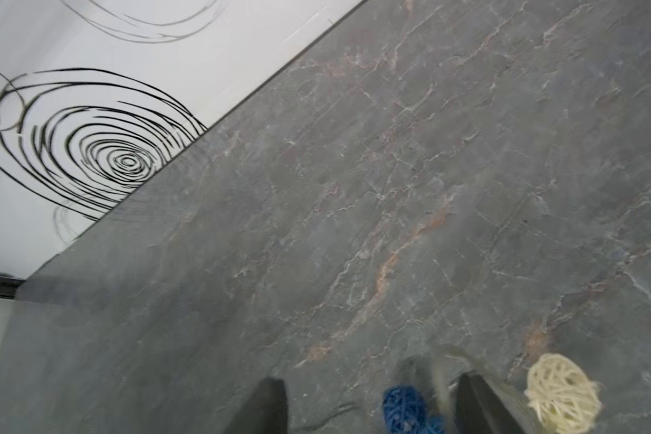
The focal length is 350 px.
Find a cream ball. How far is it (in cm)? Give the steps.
Position in the image: (562, 400)
Edges: (539, 421), (584, 372)
Apparent size = √((584 − 539)² + (421 − 372)²) = 67 px
Actual size ≈ 3.4 cm
Depth = focal length × actual size / apparent size = 350 × 3.4 / 67 = 17.8 cm
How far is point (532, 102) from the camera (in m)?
0.261
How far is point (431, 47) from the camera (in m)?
0.333
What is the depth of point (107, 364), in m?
0.438
